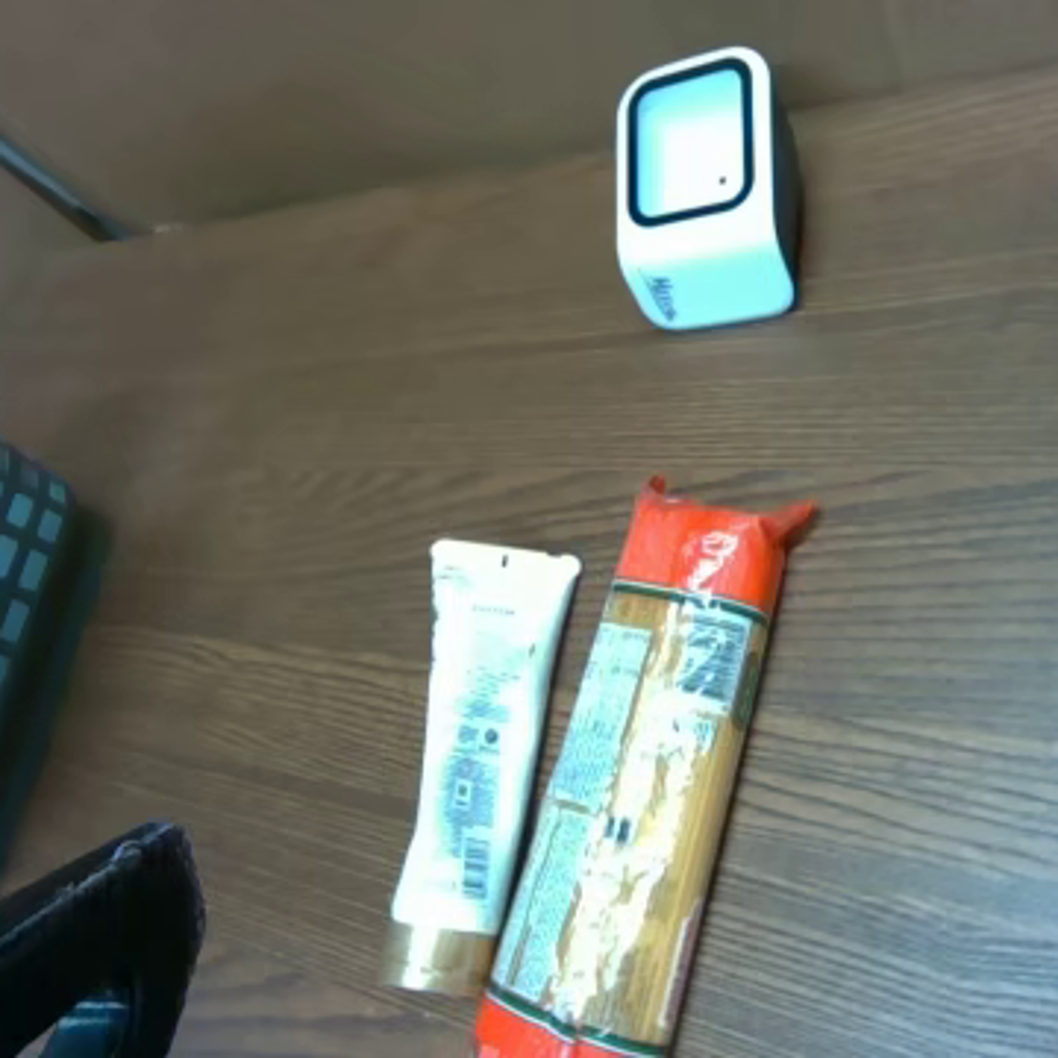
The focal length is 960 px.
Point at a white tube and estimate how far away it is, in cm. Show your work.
Position in the image: (504, 586)
Opposite edges: (453, 990), (507, 547)
Size in the image = √((507 − 453)² + (990 − 547)²) = 446 px
Physical size ≈ 20.2 cm
Distance from the camera = focal length × physical size / size in the image = 960 × 20.2 / 446 = 43.5 cm
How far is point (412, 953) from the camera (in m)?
0.401
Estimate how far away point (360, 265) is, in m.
0.722
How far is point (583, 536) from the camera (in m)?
0.517
